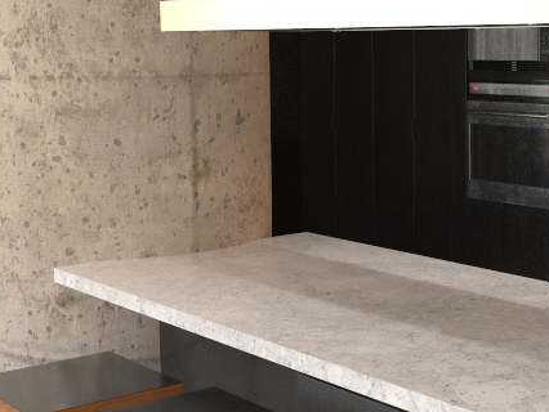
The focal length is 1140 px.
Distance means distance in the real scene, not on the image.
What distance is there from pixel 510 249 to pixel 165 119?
2.61 m

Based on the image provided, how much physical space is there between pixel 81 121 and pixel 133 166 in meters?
0.22

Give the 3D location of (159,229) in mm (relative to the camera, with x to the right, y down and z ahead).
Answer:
(-381, 77, 3895)

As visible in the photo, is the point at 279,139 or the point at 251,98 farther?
the point at 279,139

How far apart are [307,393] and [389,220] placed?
159 inches

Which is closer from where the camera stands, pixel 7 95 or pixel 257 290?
pixel 257 290

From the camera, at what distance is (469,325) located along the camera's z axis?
9.42ft

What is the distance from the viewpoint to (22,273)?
3.98 meters

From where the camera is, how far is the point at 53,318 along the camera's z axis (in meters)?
3.95

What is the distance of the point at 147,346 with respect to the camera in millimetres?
3940

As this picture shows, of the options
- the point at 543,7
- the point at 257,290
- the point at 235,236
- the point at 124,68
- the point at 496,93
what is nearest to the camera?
the point at 543,7

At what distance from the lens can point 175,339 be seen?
12.6 ft

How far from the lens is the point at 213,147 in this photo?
3.96 meters

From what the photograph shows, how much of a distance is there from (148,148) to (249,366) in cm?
83

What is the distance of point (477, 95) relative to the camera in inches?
234

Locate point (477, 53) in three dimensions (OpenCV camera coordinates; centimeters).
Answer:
(107, -80, 593)

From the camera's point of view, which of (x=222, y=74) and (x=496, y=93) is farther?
(x=496, y=93)

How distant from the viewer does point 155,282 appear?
11.5 ft

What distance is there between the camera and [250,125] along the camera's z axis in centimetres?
409

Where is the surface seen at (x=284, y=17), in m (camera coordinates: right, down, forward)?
(0.02, -0.49, 2.98)

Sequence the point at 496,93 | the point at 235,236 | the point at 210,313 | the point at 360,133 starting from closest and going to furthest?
1. the point at 210,313
2. the point at 235,236
3. the point at 496,93
4. the point at 360,133

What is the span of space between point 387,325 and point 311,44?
442cm

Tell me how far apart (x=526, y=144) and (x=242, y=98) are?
2169mm
